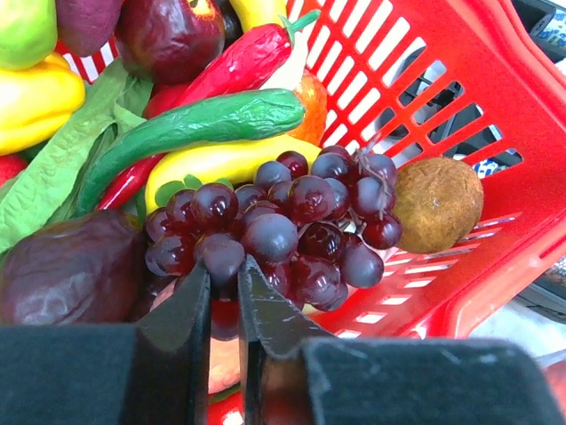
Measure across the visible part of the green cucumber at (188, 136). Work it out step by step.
Real size ~ 13.6 cm
Opposite edges: (83, 180), (293, 94)
Size in the image = sqrt((293 - 83)**2 + (180 - 94)**2) = 227 px
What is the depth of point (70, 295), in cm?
18.3
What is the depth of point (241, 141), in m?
0.220
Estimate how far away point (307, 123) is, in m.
0.279
